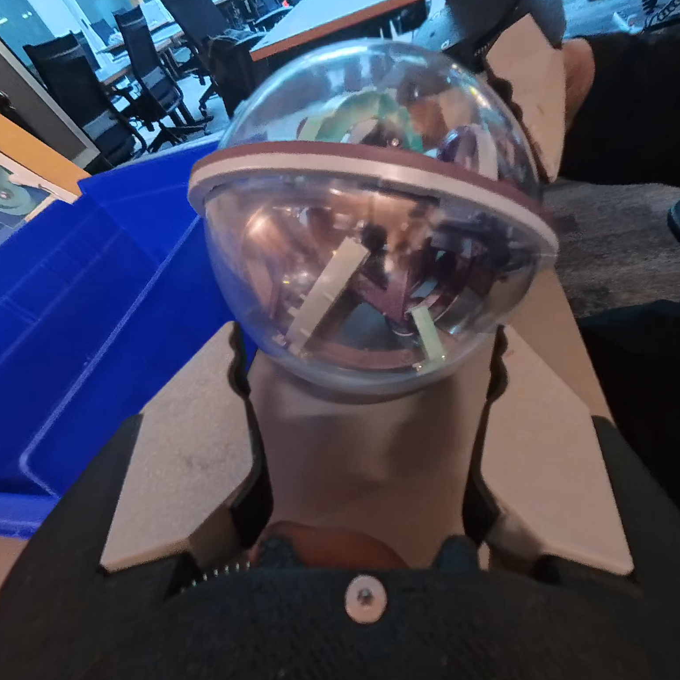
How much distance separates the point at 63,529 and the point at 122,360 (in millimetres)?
118

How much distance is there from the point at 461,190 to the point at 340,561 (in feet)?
0.476

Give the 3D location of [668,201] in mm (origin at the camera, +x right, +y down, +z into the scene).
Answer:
(1211, -504, 1215)

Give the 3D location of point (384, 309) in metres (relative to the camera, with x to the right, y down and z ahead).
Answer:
(0.015, -0.009, 0.112)

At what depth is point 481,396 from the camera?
0.194 meters

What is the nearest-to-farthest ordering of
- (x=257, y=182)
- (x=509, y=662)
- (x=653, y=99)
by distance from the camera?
(x=509, y=662), (x=257, y=182), (x=653, y=99)

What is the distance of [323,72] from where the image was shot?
12.0 cm

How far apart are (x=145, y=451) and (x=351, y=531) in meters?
0.128

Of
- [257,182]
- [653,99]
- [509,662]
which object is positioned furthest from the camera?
[653,99]

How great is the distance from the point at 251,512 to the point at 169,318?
15.3 cm

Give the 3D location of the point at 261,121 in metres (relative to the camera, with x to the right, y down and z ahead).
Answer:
(-0.025, -0.070, 0.121)

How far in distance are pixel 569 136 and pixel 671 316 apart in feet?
0.732

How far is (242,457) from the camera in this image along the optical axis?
0.250 feet

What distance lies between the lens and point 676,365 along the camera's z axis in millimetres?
296

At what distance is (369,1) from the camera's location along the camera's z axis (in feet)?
4.532

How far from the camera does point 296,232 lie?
0.108 meters

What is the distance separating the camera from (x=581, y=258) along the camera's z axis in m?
1.187

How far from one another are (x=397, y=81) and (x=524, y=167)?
0.174 ft

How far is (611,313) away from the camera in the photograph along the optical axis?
1.188 feet

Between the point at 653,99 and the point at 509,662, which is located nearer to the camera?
the point at 509,662

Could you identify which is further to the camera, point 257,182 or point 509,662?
point 257,182

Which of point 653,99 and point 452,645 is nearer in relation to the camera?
point 452,645

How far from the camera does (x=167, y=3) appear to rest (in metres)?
1.756
